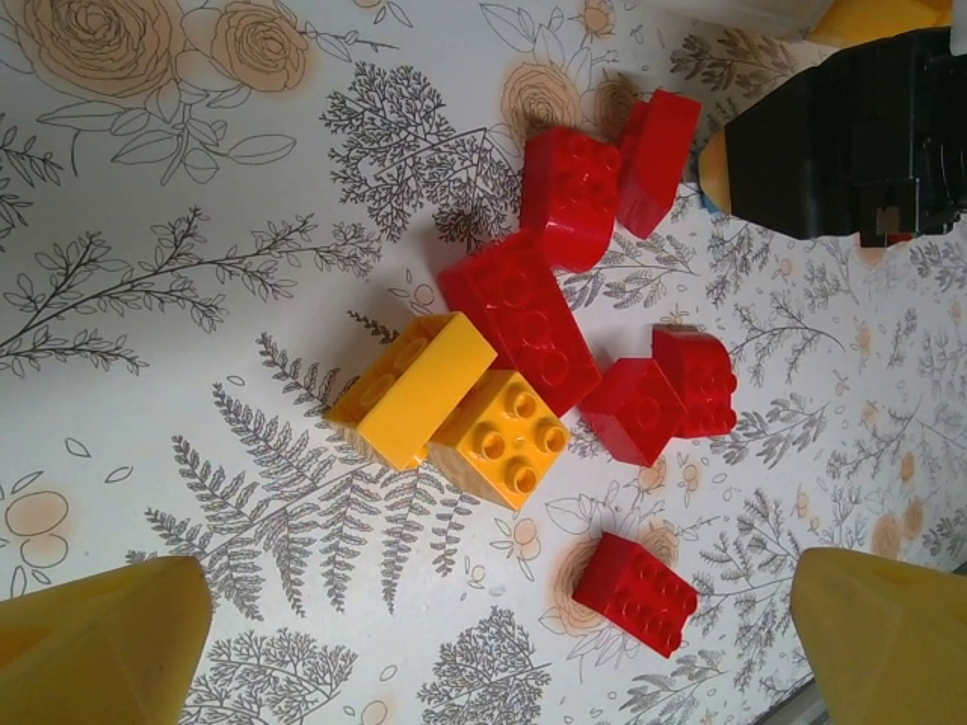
The lateral correction needed for the single red brick near 635,592 is to the right.
Along where the gripper points, the separation between its tips and the single red brick near 635,592 is 4.0 in.
As shown by the wrist cam, the gripper reaches the single red brick near 635,592 in aim by moving down.
